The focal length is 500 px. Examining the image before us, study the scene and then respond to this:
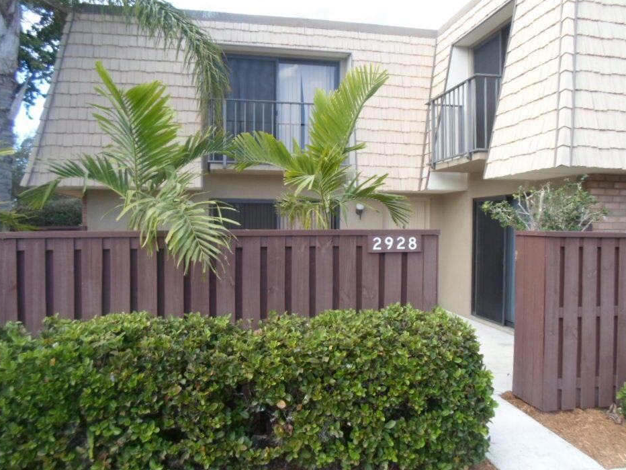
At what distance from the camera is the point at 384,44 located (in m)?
9.33

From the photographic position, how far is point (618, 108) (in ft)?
19.1

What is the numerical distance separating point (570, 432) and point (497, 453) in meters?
0.86

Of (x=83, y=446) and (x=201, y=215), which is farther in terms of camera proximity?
(x=201, y=215)

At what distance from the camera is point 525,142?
20.6ft

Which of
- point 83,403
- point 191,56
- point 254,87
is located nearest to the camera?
point 83,403

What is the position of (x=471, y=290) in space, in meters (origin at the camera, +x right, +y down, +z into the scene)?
(2.94, 1.02, 9.19)

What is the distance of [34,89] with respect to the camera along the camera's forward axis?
50.8ft

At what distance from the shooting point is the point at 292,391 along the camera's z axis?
10.6 ft

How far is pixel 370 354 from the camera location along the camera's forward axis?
3.23m

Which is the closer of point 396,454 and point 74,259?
point 396,454

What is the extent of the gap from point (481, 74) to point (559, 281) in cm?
450

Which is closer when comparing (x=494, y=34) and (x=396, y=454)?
(x=396, y=454)

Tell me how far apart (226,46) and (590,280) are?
7.03 metres

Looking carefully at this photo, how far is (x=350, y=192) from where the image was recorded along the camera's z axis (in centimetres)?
488

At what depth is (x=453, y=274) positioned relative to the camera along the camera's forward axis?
9.91 meters

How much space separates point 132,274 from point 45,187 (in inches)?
51.0

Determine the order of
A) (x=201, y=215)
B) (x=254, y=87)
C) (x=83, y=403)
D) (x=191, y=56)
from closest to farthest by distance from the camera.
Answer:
(x=83, y=403) → (x=201, y=215) → (x=191, y=56) → (x=254, y=87)

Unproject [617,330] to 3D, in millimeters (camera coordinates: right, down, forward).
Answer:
(2883, 902, 4661)

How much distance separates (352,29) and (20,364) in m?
8.18

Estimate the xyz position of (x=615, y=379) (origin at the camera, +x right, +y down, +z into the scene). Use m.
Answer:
(2.85, 1.36, 4.63)

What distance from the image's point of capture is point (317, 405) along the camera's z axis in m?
3.17

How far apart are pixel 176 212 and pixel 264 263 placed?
828mm
